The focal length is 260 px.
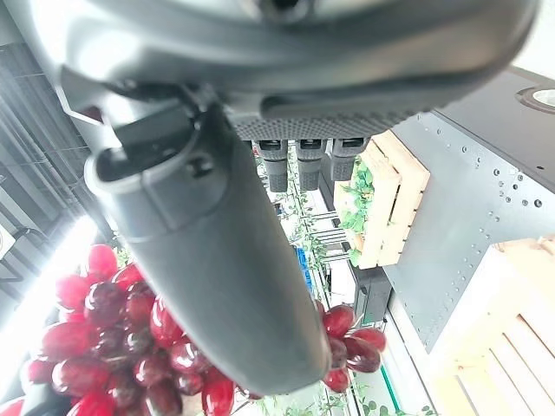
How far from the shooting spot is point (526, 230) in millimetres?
409

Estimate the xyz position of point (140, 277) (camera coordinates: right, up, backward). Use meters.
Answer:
(-0.077, -0.036, -0.149)

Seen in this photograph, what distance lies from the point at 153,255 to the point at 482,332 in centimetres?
58.2

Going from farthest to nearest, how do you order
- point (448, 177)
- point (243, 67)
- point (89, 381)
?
1. point (448, 177)
2. point (89, 381)
3. point (243, 67)

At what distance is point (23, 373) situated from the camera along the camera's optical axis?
0.422ft

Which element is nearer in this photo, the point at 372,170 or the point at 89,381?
the point at 89,381

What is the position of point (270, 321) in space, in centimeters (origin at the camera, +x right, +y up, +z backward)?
(-0.1, -2.8, -6.8)

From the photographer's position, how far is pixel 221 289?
0.061m

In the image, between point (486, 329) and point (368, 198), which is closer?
point (486, 329)

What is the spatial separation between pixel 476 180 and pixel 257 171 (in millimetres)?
571

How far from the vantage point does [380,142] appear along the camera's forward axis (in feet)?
2.403

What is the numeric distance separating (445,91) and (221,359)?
84 millimetres

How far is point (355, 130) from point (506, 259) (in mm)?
359

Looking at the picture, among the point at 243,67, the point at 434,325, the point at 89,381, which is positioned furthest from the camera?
the point at 434,325

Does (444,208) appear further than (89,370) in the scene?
Yes

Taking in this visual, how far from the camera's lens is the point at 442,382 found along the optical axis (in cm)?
54.5

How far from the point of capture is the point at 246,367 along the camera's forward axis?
73 millimetres

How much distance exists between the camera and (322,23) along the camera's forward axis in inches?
1.65

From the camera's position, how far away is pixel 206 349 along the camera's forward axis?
0.072 meters

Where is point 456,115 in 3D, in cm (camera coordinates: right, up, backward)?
(38.2, 21.0, -55.3)

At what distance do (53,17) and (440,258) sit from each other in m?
0.766

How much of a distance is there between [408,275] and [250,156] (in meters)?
0.890

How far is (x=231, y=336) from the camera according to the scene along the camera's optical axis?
0.222 feet
